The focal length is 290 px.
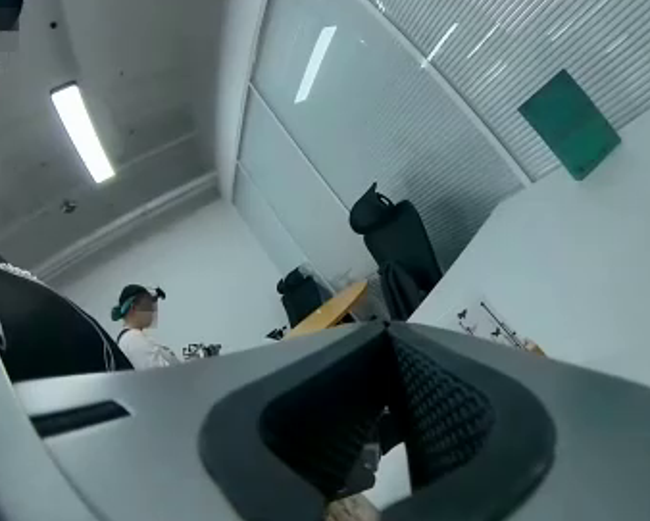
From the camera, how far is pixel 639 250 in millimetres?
254

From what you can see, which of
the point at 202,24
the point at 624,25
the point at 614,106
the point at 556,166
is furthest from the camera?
the point at 202,24

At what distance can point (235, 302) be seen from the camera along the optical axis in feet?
12.574

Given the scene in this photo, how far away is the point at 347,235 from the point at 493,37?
1.611 meters

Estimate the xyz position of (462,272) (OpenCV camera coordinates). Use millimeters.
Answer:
(379, 46, 766)

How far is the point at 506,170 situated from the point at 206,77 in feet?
9.557

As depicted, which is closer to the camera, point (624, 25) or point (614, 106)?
point (624, 25)

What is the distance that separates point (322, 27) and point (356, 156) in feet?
2.362

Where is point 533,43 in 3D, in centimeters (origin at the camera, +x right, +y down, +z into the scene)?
(61.1, -63.2, 55.5)

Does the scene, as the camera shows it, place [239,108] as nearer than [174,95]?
Yes

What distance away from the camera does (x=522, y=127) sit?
75.8 cm

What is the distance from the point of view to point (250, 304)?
387.5cm

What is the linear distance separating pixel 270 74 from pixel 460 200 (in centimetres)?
152.0

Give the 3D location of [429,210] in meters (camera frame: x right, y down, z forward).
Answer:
(0.512, -0.234, 1.353)

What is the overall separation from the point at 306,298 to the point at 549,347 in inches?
121.53

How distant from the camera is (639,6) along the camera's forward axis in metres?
0.265

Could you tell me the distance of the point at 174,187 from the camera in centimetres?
396.7

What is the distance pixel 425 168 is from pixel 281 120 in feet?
3.977

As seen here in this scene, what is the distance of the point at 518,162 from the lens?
84.6 cm

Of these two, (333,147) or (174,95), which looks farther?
(174,95)

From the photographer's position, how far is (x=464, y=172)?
1061mm

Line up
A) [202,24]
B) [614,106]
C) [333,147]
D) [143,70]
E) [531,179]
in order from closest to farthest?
[614,106], [531,179], [333,147], [202,24], [143,70]

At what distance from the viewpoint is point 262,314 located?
12.765ft
